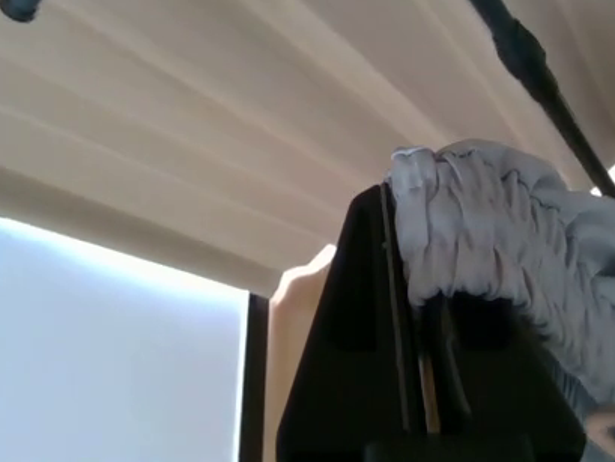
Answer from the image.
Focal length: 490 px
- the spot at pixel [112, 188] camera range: 114.0 cm.
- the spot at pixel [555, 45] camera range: 73.2 cm.
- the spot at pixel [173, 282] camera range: 144.0 cm.
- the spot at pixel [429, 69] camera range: 78.3 cm.
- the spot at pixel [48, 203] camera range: 113.7 cm.
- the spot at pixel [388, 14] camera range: 68.4 cm.
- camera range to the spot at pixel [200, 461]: 134.3 cm.
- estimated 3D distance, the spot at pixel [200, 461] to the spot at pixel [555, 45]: 128.4 cm.
